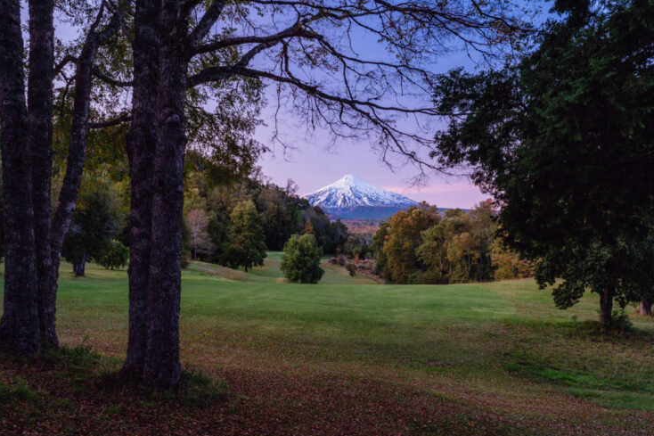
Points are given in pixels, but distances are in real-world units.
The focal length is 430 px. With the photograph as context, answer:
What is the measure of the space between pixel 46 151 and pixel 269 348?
29.9 feet

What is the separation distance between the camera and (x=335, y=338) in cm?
1738

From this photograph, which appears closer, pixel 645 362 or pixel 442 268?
pixel 645 362

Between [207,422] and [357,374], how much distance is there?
20.2 feet

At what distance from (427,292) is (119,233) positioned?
3000cm

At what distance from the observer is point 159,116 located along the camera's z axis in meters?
6.72

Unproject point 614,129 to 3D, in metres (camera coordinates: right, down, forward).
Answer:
(3.11, -0.94, 4.73)

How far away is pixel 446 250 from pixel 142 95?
65808 mm

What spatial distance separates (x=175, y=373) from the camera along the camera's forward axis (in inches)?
261

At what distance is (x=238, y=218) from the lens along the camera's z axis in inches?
2514

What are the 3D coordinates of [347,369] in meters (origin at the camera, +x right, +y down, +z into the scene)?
(0.61, 4.38, 12.05)

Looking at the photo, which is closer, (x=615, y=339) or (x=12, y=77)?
(x=12, y=77)

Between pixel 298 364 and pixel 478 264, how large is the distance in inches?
2479

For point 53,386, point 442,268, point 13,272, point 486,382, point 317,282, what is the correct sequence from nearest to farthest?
1. point 53,386
2. point 13,272
3. point 486,382
4. point 317,282
5. point 442,268

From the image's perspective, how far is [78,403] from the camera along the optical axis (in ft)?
18.2

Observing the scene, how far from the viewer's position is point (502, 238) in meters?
6.81

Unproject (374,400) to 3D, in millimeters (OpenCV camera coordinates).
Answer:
(938, 3598, 8181)

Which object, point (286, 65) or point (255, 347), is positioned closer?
point (286, 65)

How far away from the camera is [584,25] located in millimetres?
5747

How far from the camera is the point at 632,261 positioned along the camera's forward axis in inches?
701

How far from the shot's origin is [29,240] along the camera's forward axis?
23.7 ft

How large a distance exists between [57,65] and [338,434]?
34.6 ft

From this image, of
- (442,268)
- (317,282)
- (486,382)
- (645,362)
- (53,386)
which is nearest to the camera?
(53,386)
